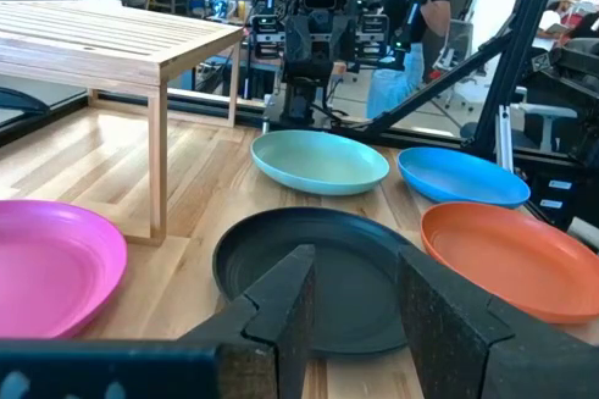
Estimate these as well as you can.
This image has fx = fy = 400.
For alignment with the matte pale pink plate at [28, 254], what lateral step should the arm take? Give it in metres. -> 0.257 metres to the left
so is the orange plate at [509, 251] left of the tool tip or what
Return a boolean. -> False
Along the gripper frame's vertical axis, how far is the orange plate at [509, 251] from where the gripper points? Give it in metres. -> 0.162 metres down
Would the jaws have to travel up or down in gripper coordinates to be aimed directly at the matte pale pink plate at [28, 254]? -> Down
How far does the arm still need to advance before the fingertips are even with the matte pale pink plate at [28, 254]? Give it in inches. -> 7.5 inches
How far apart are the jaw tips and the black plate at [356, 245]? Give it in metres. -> 0.306 metres
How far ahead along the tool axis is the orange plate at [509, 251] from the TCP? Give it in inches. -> 12.2 inches
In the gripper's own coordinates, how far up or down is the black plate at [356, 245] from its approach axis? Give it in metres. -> 0.135 metres down
